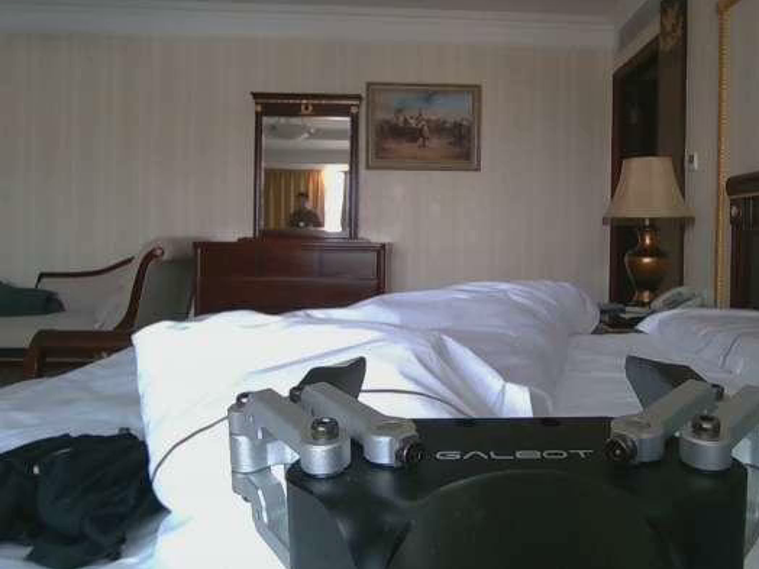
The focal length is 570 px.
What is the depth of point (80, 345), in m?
1.93
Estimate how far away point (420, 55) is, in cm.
392.1
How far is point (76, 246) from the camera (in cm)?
378.9
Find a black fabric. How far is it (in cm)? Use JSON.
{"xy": [73, 491], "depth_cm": 58.5}
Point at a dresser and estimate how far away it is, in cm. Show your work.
Location: (265, 274)
Opposite edges: (196, 277), (386, 271)
Size in the image = sqrt((386 - 196)^2 + (277 - 271)^2) = 190 px
Actual size: about 112.7 cm
Distance = focal length * actual size / size in the image = 570 * 112.7 / 190 = 338.1 cm
